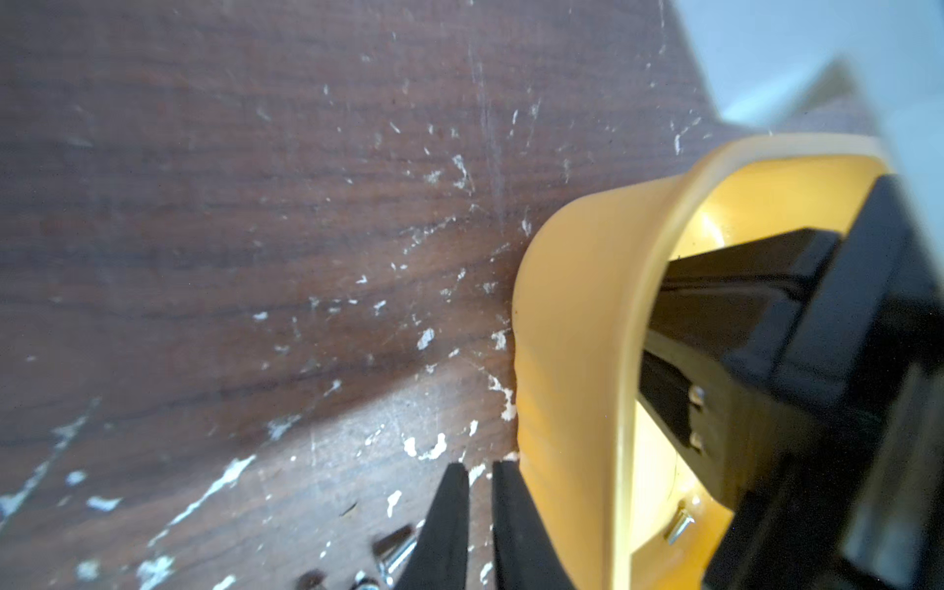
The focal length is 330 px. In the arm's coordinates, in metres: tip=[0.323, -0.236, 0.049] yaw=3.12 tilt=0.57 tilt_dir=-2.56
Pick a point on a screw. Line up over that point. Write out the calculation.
Screw: at (395, 556)
Where the gripper would land: (432, 419)
Offset right in the picture ≈ -0.016 m
Offset up in the picture ≈ -0.049 m
Picture right, in the arm's axes = (cos(yaw), sin(yaw)) = (cos(3.12), sin(3.12)) = (-1.000, 0.022)
Picture up, in the arm's axes = (-sin(yaw), cos(yaw)) = (-0.022, -1.000)
Move = offset right × picture right + offset up × picture up = -0.016 × (-1.000, 0.022) + (-0.049) × (-0.022, -1.000) = (0.017, 0.049) m
Target = tip + move = (0.323, -0.236) + (0.017, 0.049) = (0.340, -0.187) m
Distance to move = √(0.017² + 0.049²) = 0.052 m
Already lined up (within 0.02 m)? 0.052 ≥ 0.02, so no
